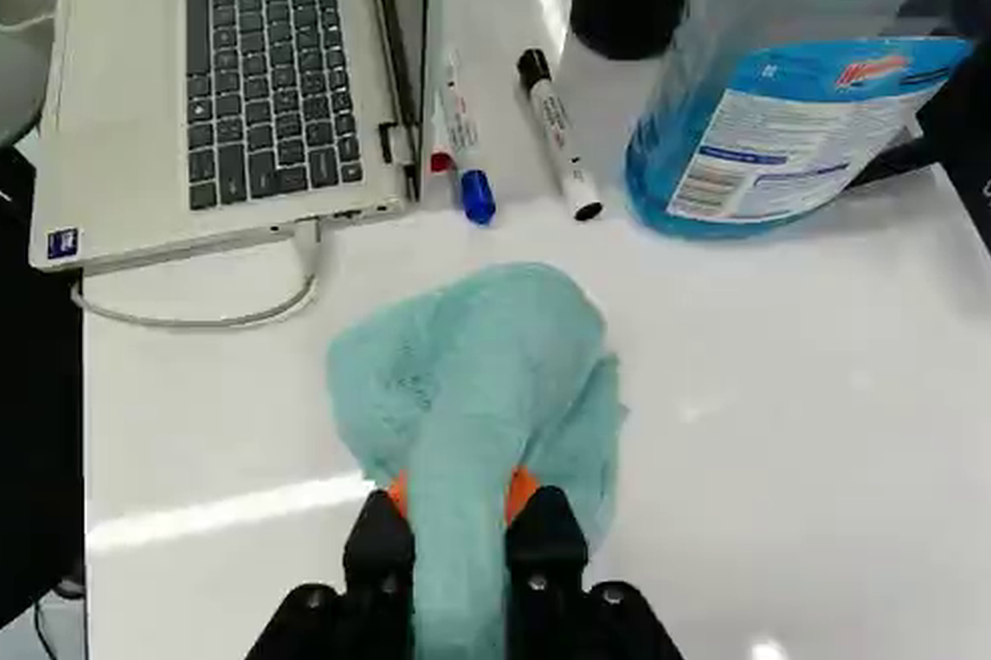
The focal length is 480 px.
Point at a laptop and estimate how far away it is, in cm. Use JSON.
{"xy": [239, 63], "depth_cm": 30.7}
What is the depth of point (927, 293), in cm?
26.0
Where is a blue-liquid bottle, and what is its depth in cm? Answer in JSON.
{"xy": [829, 21], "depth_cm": 15.8}
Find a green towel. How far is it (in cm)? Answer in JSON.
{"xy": [480, 378], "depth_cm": 13.7}
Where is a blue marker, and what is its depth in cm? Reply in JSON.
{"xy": [462, 133], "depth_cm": 28.5}
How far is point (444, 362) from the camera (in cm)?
14.9
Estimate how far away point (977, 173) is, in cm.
21.7
